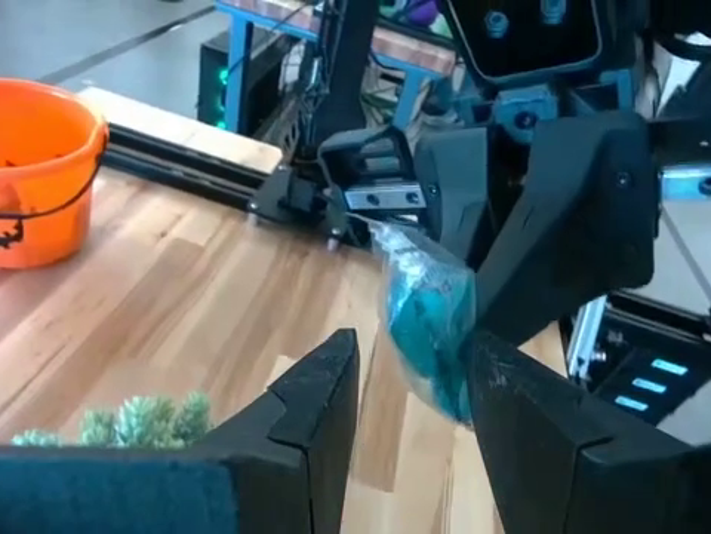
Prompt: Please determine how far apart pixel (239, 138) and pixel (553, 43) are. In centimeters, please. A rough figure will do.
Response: 67

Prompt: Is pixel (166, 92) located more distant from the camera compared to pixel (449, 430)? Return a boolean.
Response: true

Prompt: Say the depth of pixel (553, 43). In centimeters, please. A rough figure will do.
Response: 16

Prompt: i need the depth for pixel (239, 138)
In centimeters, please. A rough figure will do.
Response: 77

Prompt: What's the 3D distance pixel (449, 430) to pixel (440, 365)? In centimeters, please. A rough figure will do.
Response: 38

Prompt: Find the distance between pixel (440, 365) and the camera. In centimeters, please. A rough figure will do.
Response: 11

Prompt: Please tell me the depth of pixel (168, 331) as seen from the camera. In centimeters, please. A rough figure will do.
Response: 46

